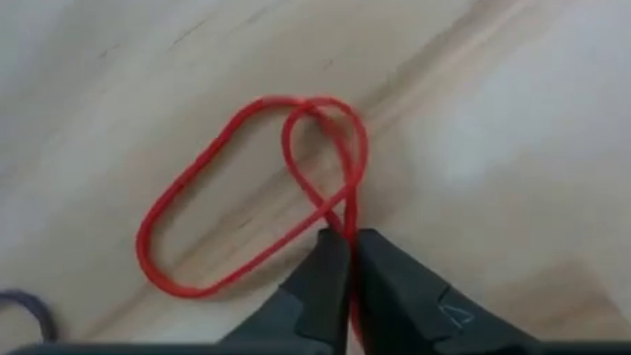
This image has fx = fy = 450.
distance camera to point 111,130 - 11.7 centimetres
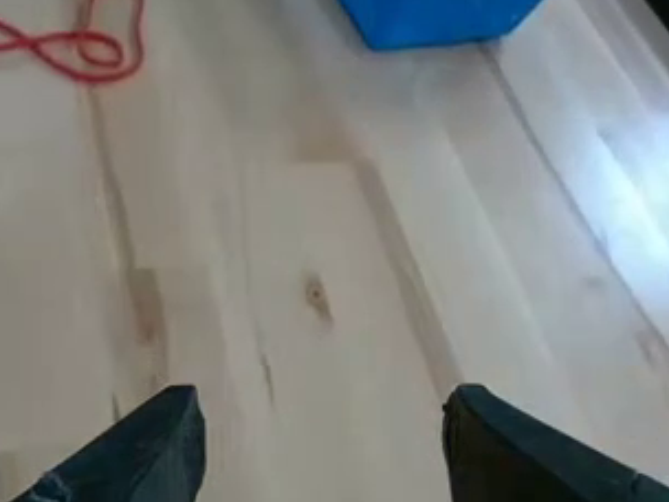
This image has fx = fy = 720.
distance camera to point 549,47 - 42.4 centimetres
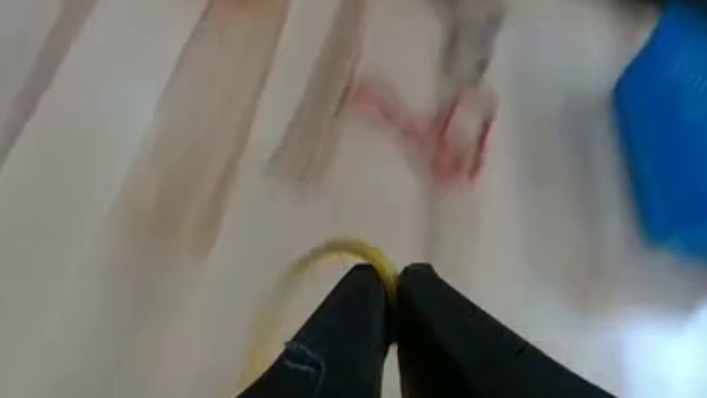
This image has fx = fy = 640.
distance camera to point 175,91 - 28.9 centimetres
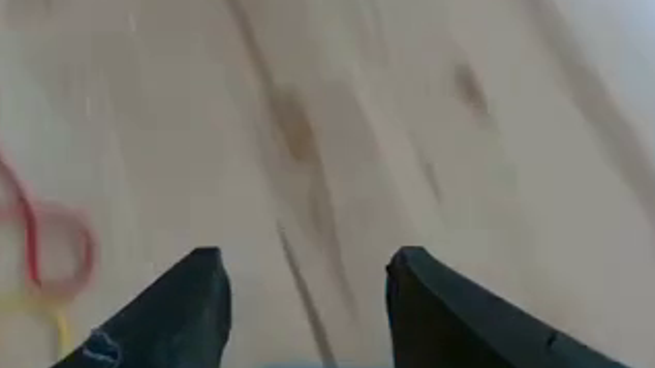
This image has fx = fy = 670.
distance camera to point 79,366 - 6.5 centimetres
